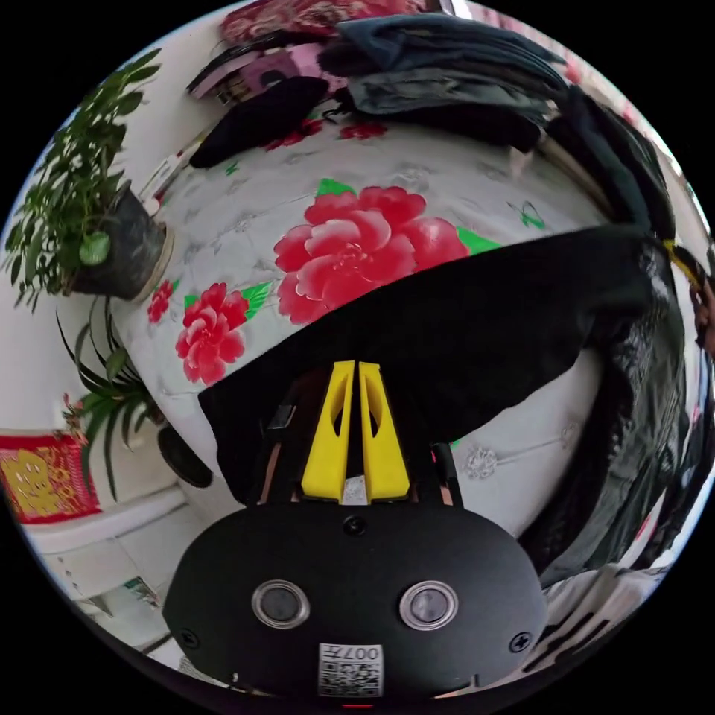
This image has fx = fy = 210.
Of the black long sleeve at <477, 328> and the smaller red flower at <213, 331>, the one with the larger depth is the smaller red flower.
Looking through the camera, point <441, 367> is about 0.171 m away.
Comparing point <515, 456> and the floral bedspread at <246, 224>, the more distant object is the floral bedspread at <246, 224>.
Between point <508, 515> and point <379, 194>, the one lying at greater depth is point <379, 194>.
